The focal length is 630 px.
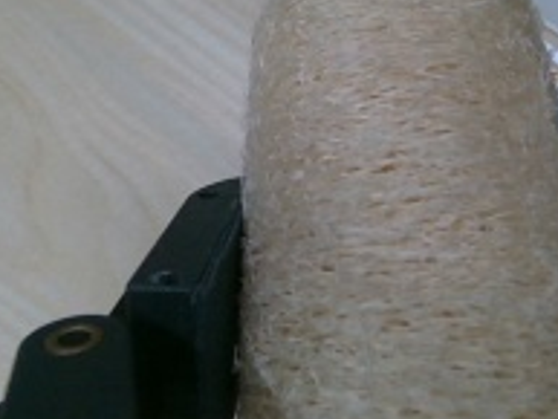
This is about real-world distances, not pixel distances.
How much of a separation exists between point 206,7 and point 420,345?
0.14m

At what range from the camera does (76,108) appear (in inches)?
6.57

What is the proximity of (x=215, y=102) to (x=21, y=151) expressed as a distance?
0.05m

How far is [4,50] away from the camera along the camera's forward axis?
175mm

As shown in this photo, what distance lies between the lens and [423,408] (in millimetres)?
55

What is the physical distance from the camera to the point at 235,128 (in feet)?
0.53

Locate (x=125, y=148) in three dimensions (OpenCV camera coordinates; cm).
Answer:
(-3.8, -1.5, 16.1)

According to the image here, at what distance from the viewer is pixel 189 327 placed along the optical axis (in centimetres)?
6.6

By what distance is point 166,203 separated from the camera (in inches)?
6.10

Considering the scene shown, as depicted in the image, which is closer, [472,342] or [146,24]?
[472,342]

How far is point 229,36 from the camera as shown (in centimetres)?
17.3

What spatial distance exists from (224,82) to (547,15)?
0.09 meters

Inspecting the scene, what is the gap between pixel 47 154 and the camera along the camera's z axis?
0.532 ft

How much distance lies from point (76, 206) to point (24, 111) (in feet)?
0.10

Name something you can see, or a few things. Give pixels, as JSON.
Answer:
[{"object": "tan loofah roll", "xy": [414, 267]}]

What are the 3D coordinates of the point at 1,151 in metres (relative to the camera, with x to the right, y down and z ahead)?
(-0.068, -0.015, 0.163)
